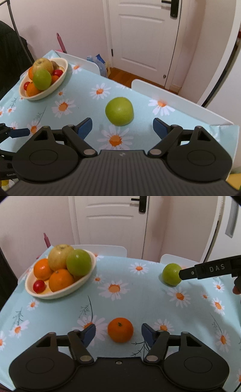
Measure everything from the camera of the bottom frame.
(1) The loose orange at <120, 329> — depth?
Solution: Its depth is about 6.1 inches.
(2) Could a parallel gripper set to 0.7 inches close around the loose orange at <120, 329>? Yes or no?
Solution: No
(3) How far off is the tablecloth at <128, 301> from the cream oval bowl at <60, 295>?
Solution: roughly 5.4 inches
